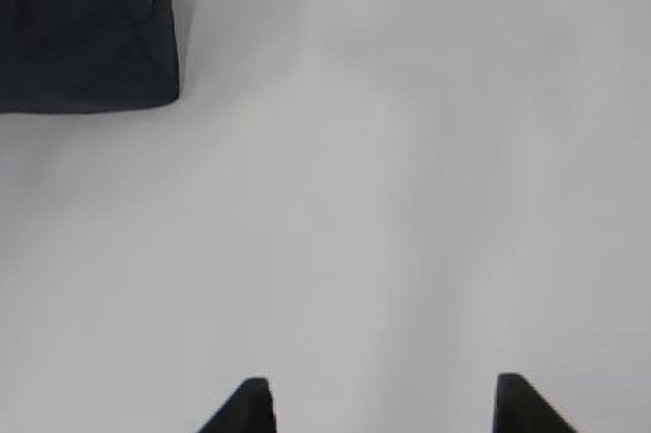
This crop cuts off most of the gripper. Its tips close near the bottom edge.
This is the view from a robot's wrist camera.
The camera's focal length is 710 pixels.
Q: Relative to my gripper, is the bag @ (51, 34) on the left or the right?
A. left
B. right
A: A. left
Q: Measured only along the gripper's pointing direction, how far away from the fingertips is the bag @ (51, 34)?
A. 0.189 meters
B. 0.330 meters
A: B. 0.330 meters
